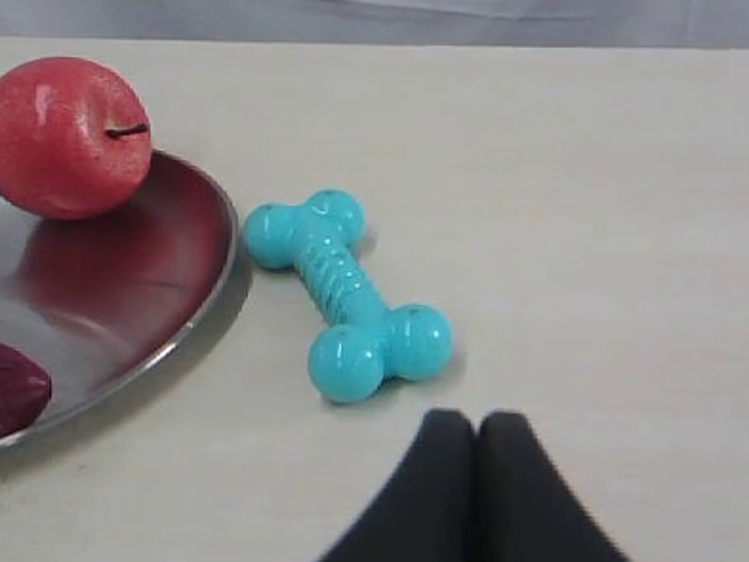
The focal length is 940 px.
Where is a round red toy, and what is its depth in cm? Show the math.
Position in the image: (63, 149)
Edges: (62, 58), (62, 218)
Span in the image = 218 - 58 = 160 px
Real span ≈ 8.0 cm
Depth = focal length * real span / span in the image = 940 * 8.0 / 160 = 47.0 cm
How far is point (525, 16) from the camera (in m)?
1.026
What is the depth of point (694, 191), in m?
0.505
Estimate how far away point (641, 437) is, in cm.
36.1
